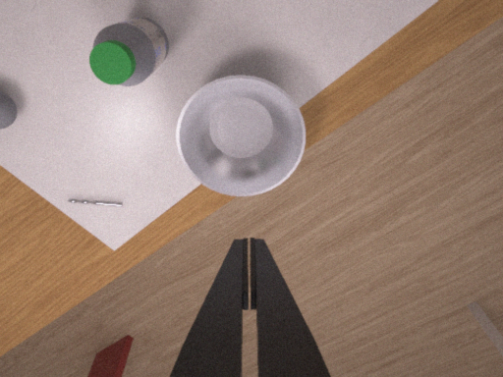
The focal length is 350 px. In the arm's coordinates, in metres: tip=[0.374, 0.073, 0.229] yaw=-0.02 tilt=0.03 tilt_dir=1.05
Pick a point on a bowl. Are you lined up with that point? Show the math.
Bowl: at (241, 135)
Going straight down, the gripper lands at: (244, 83)
Gap right in the image ≈ -0.004 m
Gap up in the image ≈ -0.062 m
Image right, in the arm's axes = (cos(yaw), sin(yaw)) = (cos(-0.02), sin(-0.02)) = (1.000, -0.020)
Image up, in the arm's axes = (-sin(yaw), cos(yaw)) = (0.020, 1.000)
Move = gap right * image right + gap up * image up = -0.004 * (1.000, -0.020) + (-0.062) * (0.020, 1.000) = (-0.005, -0.062) m
New position = tip + move = (0.374, 0.073) + (-0.005, -0.062) = (0.369, 0.011) m
Distance to move = sqrt((-0.005)^2 + (-0.062)^2) = 0.062 m
Lined up (within 0.02 m)? 0.062 >= 0.02, so no
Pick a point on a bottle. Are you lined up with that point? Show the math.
Bottle: at (129, 51)
Going straight down, the gripper lands at: (244, 83)
Gap right in the image ≈ -0.084 m
Gap up in the image ≈ 0.042 m
Image right, in the arm's axes = (cos(yaw), sin(yaw)) = (cos(-0.02), sin(-0.02)) = (1.000, -0.020)
Image up, in the arm's axes = (-sin(yaw), cos(yaw)) = (0.020, 1.000)
Move = gap right * image right + gap up * image up = -0.084 * (1.000, -0.020) + 0.042 * (0.020, 1.000) = (-0.083, 0.044) m
New position = tip + move = (0.374, 0.073) + (-0.083, 0.044) = (0.291, 0.117) m
Distance to move = sqrt((-0.083)^2 + 0.044^2) = 0.094 m
Lined up (within 0.02 m)? 0.094 >= 0.02, so no
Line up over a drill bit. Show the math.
Drill bit: at (96, 202)
Going straight down, the gripper lands at: (244, 83)
Gap right in the image ≈ -0.182 m
Gap up in the image ≈ -0.147 m
Image right, in the arm's axes = (cos(yaw), sin(yaw)) = (cos(-0.02), sin(-0.02)) = (1.000, -0.020)
Image up, in the arm's axes = (-sin(yaw), cos(yaw)) = (0.020, 1.000)
Move = gap right * image right + gap up * image up = -0.182 * (1.000, -0.020) + (-0.147) * (0.020, 1.000) = (-0.185, -0.143) m
New position = tip + move = (0.374, 0.073) + (-0.185, -0.143) = (0.189, -0.070) m
Distance to move = sqrt((-0.185)^2 + (-0.143)^2) = 0.234 m
Lined up before moving (within 0.02 m)? 0.234 >= 0.02, so no
